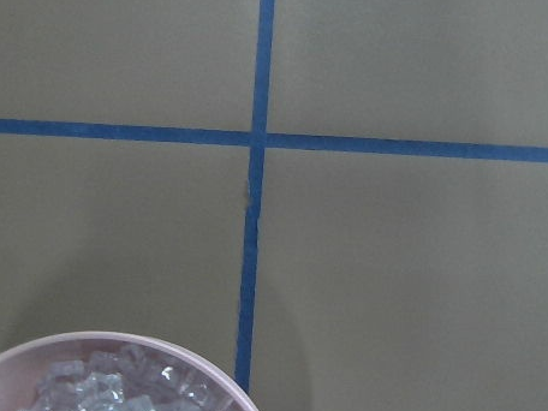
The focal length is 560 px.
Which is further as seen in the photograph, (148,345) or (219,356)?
(219,356)

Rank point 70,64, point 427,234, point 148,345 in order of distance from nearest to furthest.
1. point 148,345
2. point 427,234
3. point 70,64

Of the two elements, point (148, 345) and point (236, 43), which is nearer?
point (148, 345)

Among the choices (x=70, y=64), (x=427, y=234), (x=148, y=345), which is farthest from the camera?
(x=70, y=64)

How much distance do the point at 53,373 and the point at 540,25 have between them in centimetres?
37.9

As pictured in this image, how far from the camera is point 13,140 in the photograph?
389mm

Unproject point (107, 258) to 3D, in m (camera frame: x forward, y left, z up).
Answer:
(0.379, 0.111, -0.036)

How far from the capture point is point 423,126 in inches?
14.52

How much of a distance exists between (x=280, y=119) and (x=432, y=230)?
0.126 meters

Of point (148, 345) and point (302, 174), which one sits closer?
point (148, 345)

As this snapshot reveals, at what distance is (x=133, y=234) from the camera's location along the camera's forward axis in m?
0.379

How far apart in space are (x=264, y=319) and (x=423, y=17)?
231mm

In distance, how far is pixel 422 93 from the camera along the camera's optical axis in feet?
1.214

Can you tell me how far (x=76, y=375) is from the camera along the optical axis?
0.327m

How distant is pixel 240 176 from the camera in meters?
0.376

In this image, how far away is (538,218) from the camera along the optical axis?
1.180 feet

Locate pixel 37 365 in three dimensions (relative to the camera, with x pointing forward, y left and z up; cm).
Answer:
(31.7, 13.0, -8.9)

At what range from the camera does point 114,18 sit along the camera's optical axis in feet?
1.277

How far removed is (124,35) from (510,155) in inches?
10.84

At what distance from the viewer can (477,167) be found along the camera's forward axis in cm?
36.5

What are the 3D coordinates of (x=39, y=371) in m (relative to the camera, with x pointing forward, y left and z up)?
(0.325, 0.133, -0.094)

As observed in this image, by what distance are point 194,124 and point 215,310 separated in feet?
0.413

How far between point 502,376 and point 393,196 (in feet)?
0.449
